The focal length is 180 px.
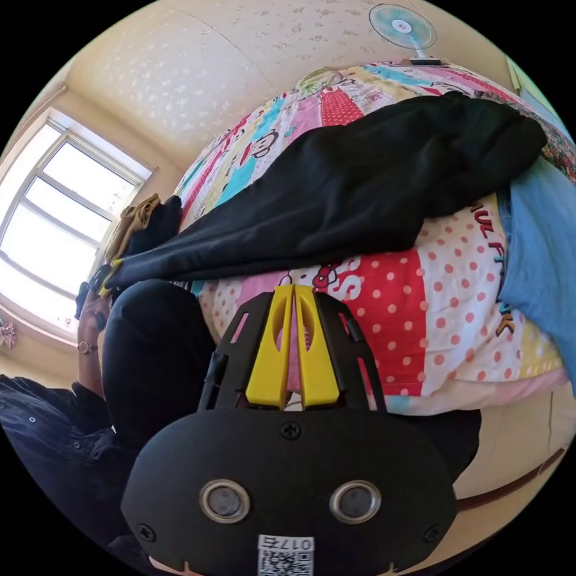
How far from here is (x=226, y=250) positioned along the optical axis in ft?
0.71

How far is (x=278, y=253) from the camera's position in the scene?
19.0cm

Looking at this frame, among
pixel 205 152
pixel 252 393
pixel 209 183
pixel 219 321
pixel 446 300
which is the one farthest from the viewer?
pixel 205 152

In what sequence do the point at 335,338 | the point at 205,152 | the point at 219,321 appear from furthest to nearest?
the point at 205,152 > the point at 219,321 > the point at 335,338

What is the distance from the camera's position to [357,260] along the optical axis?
0.16m

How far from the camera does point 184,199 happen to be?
73.1 cm

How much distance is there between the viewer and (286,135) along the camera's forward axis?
1.329 ft

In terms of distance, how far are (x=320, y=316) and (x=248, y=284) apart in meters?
0.15

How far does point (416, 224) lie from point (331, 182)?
3.99 inches

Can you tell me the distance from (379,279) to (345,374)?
4.13 inches

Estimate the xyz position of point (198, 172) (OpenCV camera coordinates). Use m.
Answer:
(-0.519, -0.669, 0.844)

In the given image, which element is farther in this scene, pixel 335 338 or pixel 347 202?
pixel 347 202

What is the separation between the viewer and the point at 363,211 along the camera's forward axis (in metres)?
0.15

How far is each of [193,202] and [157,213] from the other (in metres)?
0.15

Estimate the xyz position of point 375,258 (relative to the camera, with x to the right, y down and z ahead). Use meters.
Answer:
(0.079, -0.027, 0.151)

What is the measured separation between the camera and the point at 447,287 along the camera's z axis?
11.0cm

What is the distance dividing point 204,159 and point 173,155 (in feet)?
2.82

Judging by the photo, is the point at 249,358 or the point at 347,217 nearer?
the point at 249,358

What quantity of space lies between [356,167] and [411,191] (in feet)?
0.23

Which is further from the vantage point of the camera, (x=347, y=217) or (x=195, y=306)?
(x=195, y=306)

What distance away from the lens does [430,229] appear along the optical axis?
133 mm

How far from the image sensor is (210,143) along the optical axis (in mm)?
1224

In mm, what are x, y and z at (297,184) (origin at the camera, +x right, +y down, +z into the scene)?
(13, -138, 217)
